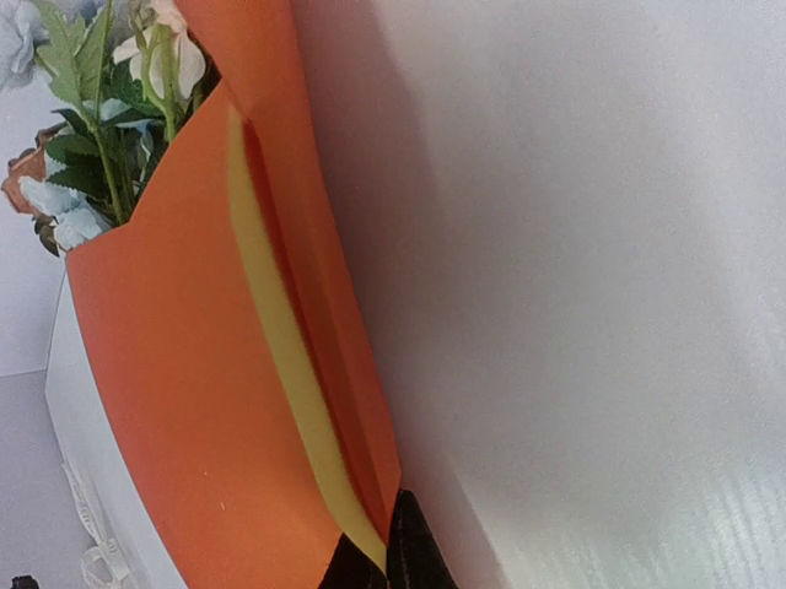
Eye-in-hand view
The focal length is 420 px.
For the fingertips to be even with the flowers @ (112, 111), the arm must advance 11cm.
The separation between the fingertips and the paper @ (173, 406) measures 10cm.
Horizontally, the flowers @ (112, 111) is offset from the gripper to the left.
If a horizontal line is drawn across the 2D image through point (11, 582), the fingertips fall above it.
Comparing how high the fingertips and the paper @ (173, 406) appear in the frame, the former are lower.
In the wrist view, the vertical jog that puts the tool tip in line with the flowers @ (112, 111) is 9cm up.
